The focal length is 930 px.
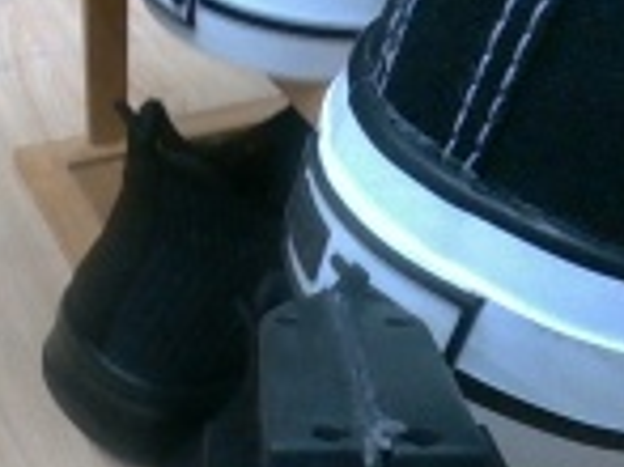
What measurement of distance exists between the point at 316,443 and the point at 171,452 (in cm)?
24.4

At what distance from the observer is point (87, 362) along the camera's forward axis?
30.7 centimetres

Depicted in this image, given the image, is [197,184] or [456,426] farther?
[197,184]

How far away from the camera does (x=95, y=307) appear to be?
30.3 centimetres

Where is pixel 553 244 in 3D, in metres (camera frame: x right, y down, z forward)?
(0.033, 0.002, 0.130)

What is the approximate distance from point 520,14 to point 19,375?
0.282m

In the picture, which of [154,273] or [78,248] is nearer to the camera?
[154,273]

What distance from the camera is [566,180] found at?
13.2 centimetres

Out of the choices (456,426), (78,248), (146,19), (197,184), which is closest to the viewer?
(456,426)

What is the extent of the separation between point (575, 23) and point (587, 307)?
38 millimetres

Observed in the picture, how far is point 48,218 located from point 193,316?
0.520ft

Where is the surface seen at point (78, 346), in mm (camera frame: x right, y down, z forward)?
(-80, 39, 310)

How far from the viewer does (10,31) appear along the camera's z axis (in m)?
0.542

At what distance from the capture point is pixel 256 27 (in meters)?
0.179

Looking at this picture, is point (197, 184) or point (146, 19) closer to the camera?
point (197, 184)

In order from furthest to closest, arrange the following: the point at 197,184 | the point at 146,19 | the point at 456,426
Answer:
the point at 146,19
the point at 197,184
the point at 456,426

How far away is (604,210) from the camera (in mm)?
131

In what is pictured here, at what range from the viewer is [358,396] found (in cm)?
9.0

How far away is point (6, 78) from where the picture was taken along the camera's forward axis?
0.508 meters

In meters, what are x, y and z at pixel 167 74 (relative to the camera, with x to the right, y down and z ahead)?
(-0.083, -0.089, 0.532)

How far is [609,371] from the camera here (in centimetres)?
13.1

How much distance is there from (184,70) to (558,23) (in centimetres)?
42.7

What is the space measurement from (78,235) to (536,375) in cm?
32.0
